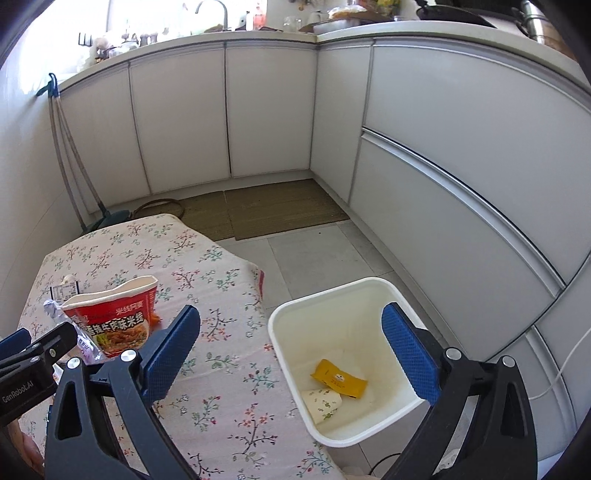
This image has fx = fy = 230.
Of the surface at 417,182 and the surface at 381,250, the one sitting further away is the surface at 381,250.
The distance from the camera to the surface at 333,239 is 86 centimetres.
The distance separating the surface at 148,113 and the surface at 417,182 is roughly 100 centimetres.
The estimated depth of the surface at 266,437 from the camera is 19 centimetres.
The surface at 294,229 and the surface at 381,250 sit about 34 centimetres from each other.
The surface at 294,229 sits 89 centimetres from the camera.
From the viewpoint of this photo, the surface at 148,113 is 68 centimetres away.
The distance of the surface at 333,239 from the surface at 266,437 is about 73 centimetres.
